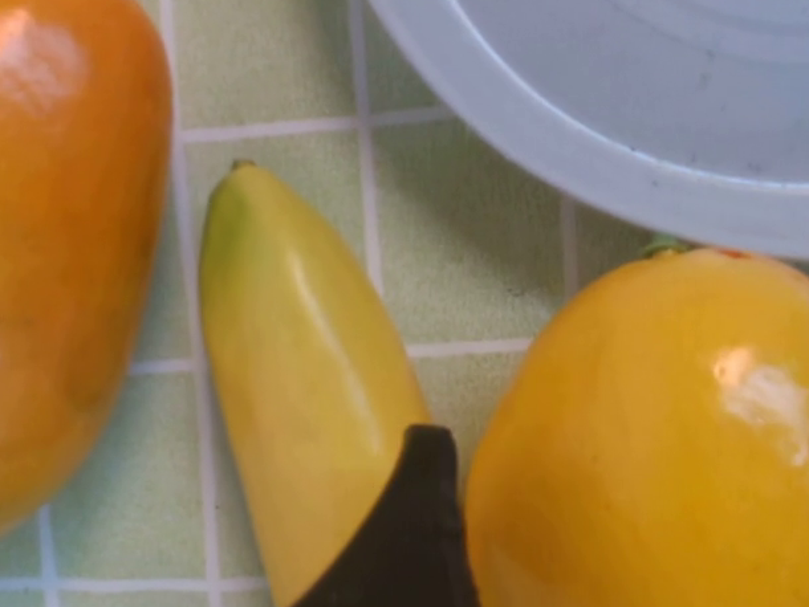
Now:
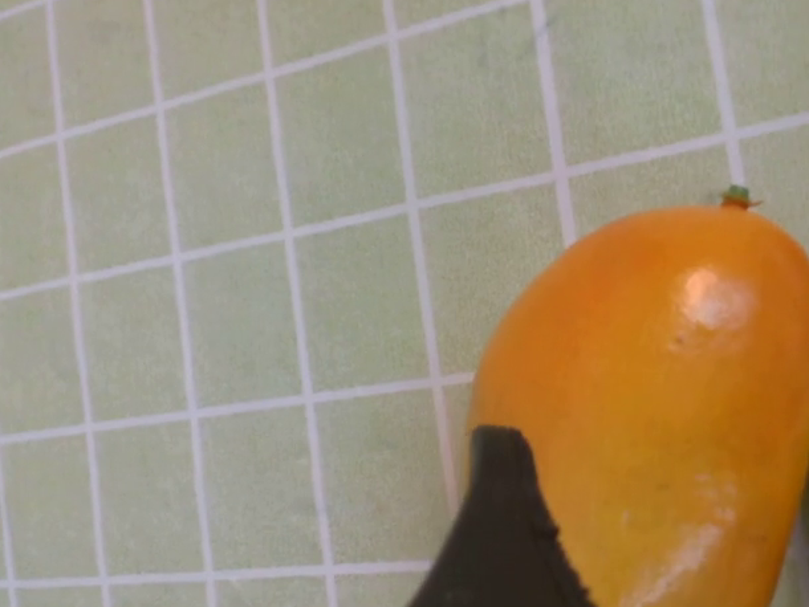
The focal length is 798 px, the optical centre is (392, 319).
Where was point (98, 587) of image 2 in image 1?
out of view
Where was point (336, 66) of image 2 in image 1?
out of view
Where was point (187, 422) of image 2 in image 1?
out of view
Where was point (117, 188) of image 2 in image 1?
out of view
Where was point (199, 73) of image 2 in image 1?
out of view
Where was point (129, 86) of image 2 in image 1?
out of view
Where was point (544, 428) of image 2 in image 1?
out of view
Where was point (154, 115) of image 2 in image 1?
out of view
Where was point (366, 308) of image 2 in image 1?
out of view
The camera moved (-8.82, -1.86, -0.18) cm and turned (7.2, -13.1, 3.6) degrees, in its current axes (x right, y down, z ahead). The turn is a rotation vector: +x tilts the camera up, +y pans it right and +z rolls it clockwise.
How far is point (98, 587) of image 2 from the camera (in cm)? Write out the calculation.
In image 1: out of view, so can't triangulate
Estimated depth ≈ 27.4 cm
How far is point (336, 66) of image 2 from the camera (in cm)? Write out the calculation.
In image 1: out of view, so can't triangulate
Estimated depth ≈ 24.1 cm
